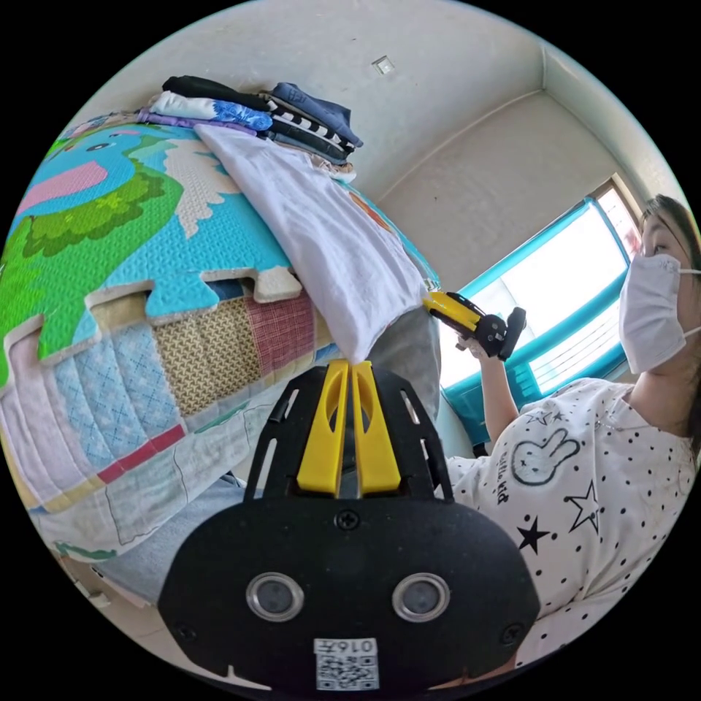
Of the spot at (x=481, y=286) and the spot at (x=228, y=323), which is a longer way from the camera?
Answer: the spot at (x=481, y=286)
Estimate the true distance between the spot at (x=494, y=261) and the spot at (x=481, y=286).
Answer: 0.26 metres
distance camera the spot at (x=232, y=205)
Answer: 0.17 metres
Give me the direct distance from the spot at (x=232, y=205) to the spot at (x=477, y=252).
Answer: 1.86 metres
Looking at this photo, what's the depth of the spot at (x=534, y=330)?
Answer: 1.56 metres
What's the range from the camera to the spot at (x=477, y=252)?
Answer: 1.42 metres
